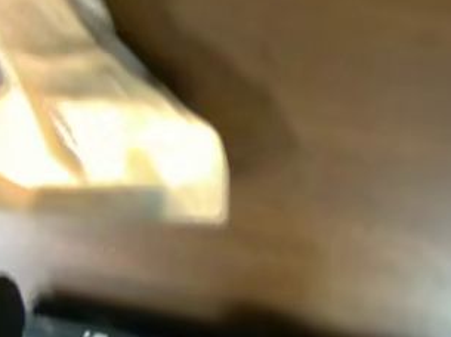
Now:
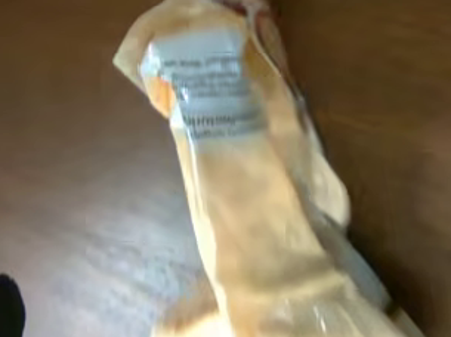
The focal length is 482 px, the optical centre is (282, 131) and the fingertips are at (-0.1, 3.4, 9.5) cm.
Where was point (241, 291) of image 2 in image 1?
[22, 57]
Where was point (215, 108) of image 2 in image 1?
out of view
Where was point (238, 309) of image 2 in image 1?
[22, 75]
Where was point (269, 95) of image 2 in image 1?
out of view
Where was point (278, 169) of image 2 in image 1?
out of view
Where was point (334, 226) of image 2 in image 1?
[97, 17]
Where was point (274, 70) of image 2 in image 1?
out of view
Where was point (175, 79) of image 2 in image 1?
out of view
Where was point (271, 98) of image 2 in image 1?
out of view
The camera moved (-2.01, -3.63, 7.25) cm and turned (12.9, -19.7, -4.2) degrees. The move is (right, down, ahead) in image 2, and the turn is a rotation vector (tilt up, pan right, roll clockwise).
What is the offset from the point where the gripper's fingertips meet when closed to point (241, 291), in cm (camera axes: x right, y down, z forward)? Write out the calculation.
In image 1: (22, 57)
Lens distortion: small
With the camera's turn undone = (22, 57) rotated by (-12.9, 19.7, 4.2) degrees = (212, 158)
Parallax in y = 158 - 291 = -133 px
Pixels from centre = 158 - 131 = 27 px
Depth = (focal length * move down - pixels from centre * move ahead) / parallax = (482 * (-3.63) - 27 * 7.25) / (-133) = (-1749.66 - 195.75) / (-133) = -1945.41 / (-133) = 14.6 cm
Right of the camera = (x - centre x) * depth / focal length = (241 - 282) * 14.6 / 482 = -1.2 cm
Down from the camera = (y - centre y) * depth / focal length = (291 - 131) * 14.6 / 482 = 4.8 cm
From the fingertips = (right, down, depth) - fingertips = (-1.2, 4.8, 14.6) - (-0.1, 3.4, 9.5) = (-1.1, 1.4, 5.1) cm
Between the fingers? no
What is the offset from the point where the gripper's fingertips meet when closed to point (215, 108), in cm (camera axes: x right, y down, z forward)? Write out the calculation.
In image 1: out of view, so can't triangulate
Depth ≈ 13.2 cm
Right of the camera = (x - centre x) * depth / focal length = (215 - 282) * 13.2 / 482 = -1.8 cm
Down from the camera = (y - centre y) * depth / focal length = (108 - 131) * 13.2 / 482 = -0.6 cm
From the fingertips = (right, down, depth) - fingertips = (-1.8, -0.6, 13.2) - (-0.1, 3.4, 9.5) = (-1.7, -4.0, 3.7) cm
Between the fingers? no
